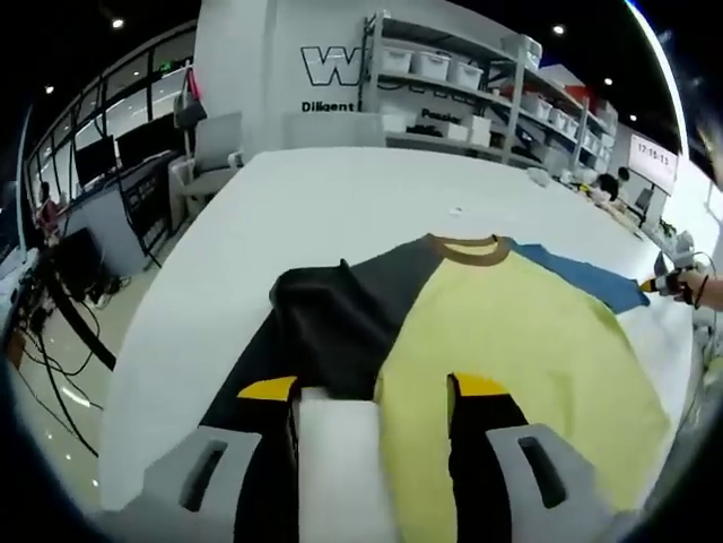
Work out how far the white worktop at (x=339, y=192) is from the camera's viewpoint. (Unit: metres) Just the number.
0.438
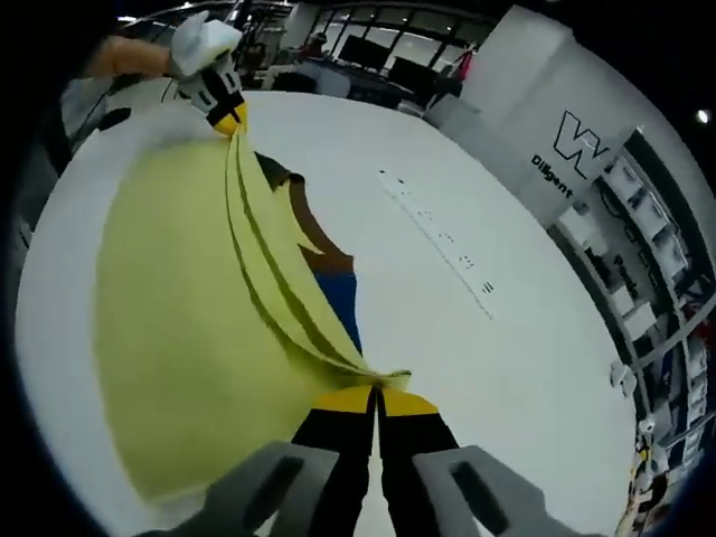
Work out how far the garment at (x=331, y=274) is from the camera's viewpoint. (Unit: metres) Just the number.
0.187
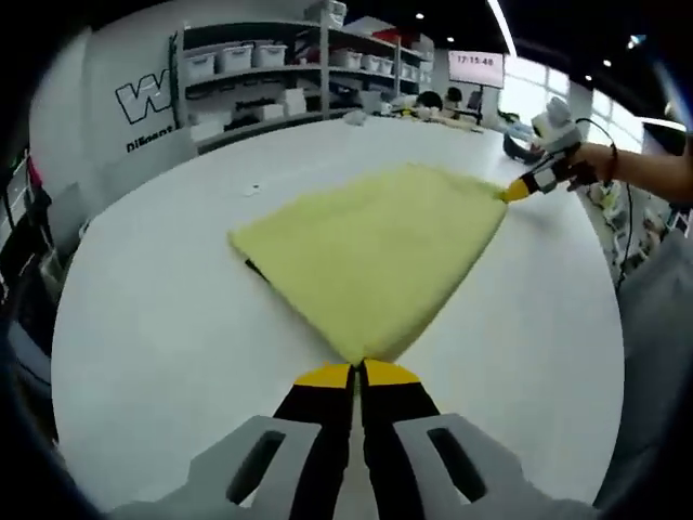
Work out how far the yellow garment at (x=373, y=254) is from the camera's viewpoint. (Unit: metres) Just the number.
0.207
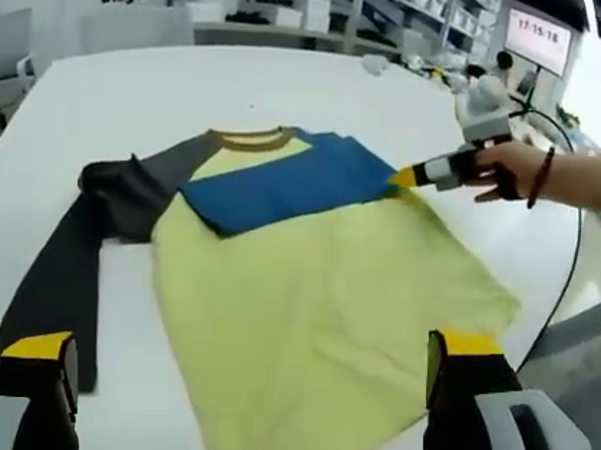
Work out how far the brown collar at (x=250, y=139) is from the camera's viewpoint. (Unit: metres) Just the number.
0.445
